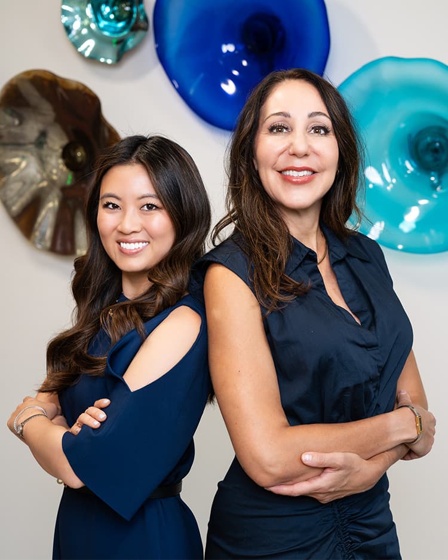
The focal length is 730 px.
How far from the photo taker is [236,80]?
10.1ft

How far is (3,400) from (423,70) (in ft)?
7.85

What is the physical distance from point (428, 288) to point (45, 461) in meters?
1.80

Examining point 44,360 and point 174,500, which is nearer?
point 174,500

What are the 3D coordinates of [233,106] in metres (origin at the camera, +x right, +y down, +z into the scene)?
(0.04, -0.73, 3.09)

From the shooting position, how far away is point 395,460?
1763 millimetres

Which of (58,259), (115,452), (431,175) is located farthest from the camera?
(58,259)

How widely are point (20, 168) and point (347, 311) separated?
204cm

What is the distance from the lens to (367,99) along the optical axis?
9.45 ft

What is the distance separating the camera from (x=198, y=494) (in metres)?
3.21

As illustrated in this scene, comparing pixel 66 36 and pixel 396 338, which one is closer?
pixel 396 338

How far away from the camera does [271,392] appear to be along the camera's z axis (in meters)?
1.63

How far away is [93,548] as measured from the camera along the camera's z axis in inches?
67.7

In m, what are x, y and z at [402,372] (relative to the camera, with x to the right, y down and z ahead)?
(0.48, 0.25, 1.96)

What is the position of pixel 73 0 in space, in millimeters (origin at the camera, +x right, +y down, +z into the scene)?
(-664, -1231, 3207)

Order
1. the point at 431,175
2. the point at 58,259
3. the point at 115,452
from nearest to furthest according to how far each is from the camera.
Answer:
the point at 115,452 < the point at 431,175 < the point at 58,259

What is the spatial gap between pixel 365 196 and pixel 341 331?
4.29 ft

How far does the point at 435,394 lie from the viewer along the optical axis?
2.96 metres

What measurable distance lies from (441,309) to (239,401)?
1588mm

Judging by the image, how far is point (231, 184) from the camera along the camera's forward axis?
1.88 meters

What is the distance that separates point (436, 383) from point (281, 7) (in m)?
1.65

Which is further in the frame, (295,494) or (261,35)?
(261,35)

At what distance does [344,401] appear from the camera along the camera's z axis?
5.58 ft
